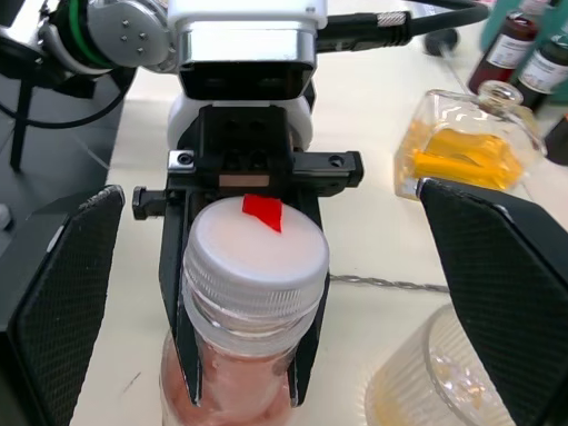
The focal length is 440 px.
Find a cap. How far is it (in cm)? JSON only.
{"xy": [253, 278], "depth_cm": 9.9}
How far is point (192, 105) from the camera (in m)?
0.178
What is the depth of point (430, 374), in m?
0.191
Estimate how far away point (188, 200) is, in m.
0.165
